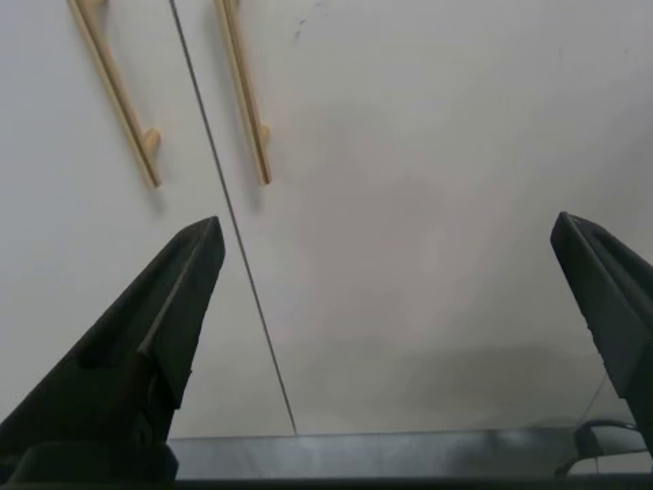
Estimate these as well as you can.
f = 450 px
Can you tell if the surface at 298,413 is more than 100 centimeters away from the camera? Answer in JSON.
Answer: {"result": false}
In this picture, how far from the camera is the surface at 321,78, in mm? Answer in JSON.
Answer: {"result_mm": 320}
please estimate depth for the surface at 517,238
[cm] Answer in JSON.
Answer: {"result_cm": 40.1}
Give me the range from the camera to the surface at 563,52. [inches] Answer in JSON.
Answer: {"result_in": 11.5}
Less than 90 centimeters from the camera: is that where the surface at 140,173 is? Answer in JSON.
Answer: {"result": true}
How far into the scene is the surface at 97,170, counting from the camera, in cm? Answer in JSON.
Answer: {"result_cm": 38.3}
